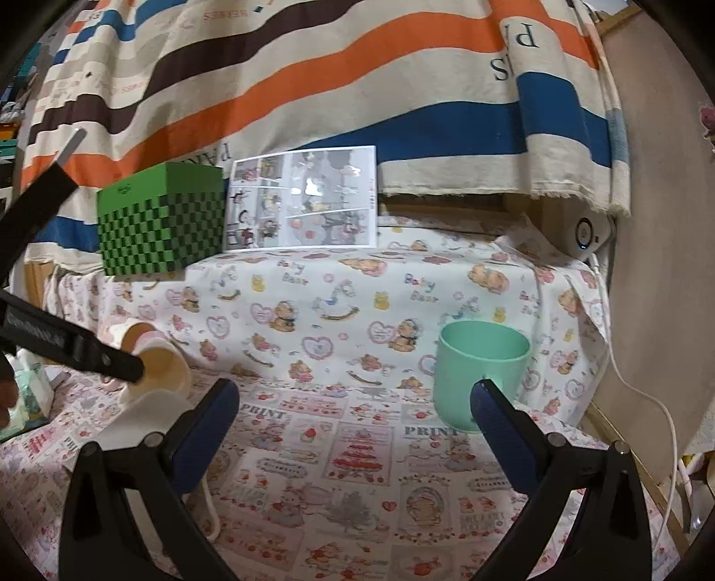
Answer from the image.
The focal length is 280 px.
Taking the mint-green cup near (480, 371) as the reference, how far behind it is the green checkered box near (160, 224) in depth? 0.053 m, approximately.
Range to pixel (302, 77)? Roughly 0.298 m.
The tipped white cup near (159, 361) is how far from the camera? It's about 0.274 m away.
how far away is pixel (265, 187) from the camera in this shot 0.360 m or so.
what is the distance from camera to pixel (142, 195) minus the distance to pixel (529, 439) Pixel (142, 195) is 0.171 m farther back.
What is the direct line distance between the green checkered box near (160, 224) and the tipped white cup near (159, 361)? My estimate is 0.168 m.
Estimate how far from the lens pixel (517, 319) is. Approximately 0.263 m.
